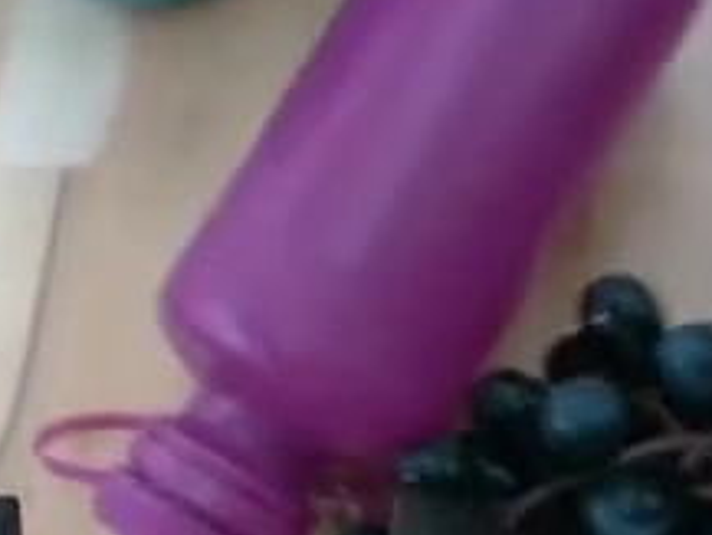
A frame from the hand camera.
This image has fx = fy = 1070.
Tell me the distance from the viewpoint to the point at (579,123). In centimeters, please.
About 24.6 cm.

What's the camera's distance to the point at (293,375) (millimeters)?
The camera is 220 mm from the point at (293,375).

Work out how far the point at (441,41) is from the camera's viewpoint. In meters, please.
Maybe 0.239 m.

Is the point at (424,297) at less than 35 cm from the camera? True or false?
True

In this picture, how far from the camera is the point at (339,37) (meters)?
Roughly 0.251 m from the viewpoint.

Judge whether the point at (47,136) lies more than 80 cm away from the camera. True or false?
False

